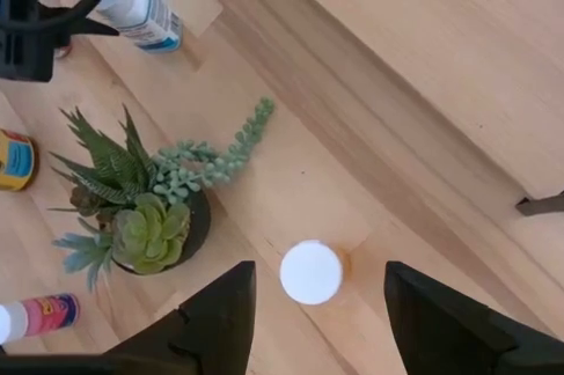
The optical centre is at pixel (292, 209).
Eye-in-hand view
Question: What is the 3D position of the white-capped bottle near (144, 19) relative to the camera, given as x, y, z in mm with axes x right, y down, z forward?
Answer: (-137, -181, 350)

